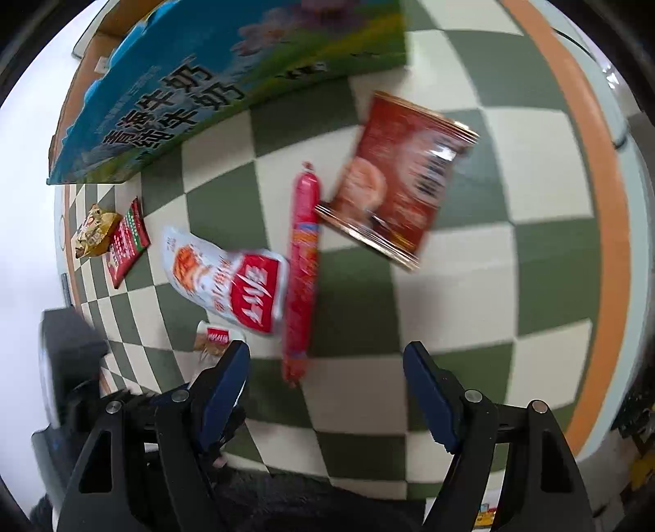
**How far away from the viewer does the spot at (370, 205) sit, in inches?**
5.5 inches

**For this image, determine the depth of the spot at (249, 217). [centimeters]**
17.1 centimeters

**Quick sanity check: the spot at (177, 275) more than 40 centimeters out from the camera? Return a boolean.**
false

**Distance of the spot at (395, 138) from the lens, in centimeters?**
12.9 centimeters

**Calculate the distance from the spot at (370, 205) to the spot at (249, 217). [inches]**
3.4 inches

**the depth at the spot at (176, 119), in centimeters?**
12.9 centimeters

